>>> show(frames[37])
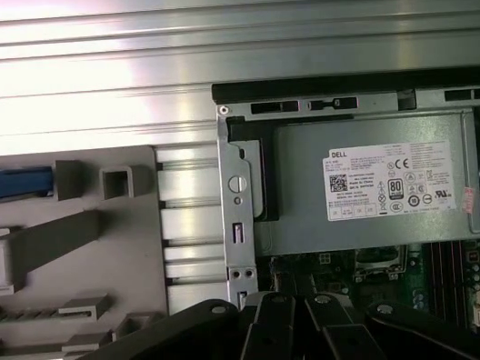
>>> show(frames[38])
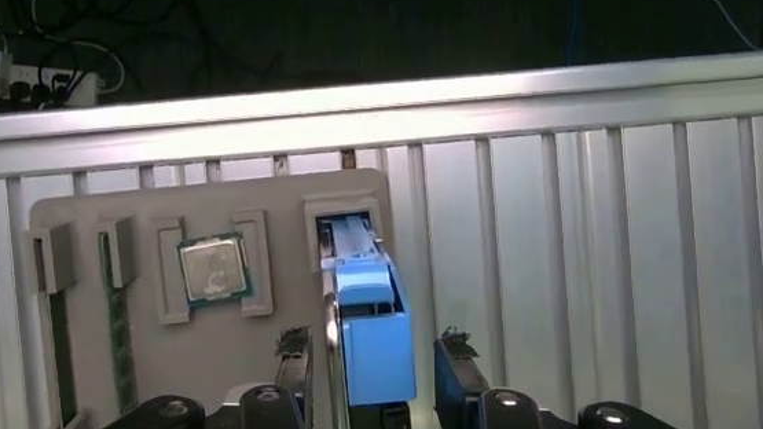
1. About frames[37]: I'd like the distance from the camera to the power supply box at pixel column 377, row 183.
0.213 metres
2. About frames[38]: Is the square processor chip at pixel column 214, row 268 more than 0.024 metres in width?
yes
